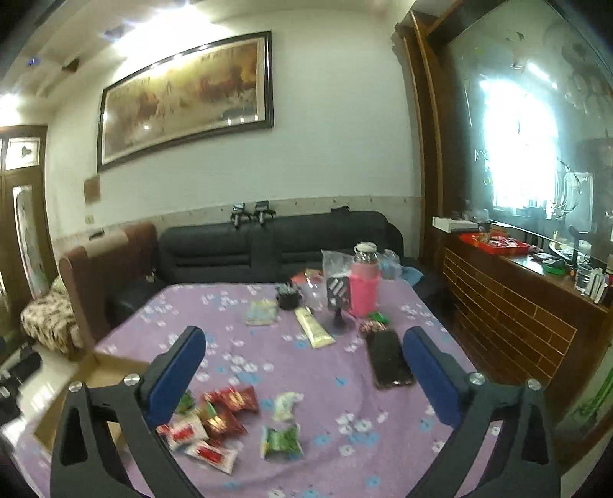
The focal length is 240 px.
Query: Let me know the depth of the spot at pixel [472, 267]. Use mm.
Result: approximately 932 millimeters
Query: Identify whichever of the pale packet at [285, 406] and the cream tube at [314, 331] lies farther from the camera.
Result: the cream tube
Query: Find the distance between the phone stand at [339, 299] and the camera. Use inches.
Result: approximately 21.6 inches
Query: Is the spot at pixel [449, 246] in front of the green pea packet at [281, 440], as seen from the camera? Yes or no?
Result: no
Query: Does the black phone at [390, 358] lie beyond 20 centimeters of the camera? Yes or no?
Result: yes
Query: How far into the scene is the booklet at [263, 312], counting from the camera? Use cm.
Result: approximately 63.5 centimeters
